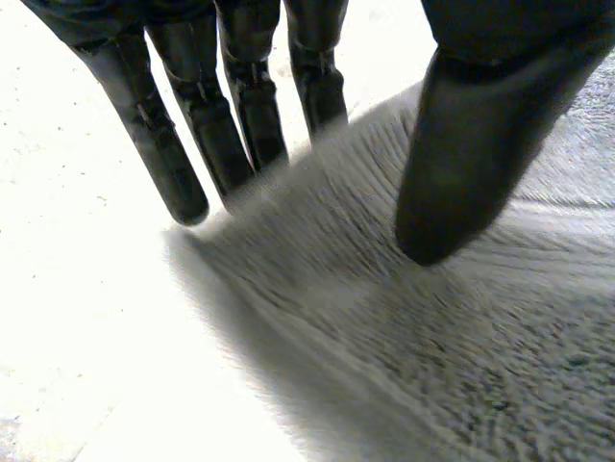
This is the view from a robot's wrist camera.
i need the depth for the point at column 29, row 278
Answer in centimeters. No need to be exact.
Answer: 41cm
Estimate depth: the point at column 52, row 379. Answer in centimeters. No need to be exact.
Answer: 42cm
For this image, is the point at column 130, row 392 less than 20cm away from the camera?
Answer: nope
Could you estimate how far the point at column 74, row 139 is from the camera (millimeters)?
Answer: 428mm
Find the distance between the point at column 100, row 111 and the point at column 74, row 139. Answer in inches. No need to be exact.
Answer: 2in
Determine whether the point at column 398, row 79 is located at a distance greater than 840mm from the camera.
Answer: nope
